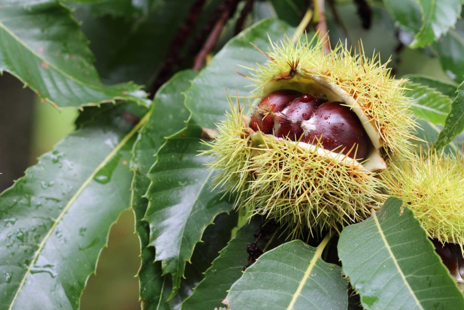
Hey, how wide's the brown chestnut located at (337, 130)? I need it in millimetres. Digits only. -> 26
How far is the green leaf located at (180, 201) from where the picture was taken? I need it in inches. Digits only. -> 9.7
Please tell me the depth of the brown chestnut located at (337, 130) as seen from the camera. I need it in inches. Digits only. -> 8.2
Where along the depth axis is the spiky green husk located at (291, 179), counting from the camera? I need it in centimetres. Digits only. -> 19.8
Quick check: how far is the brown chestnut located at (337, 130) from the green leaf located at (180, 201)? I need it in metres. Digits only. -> 0.081
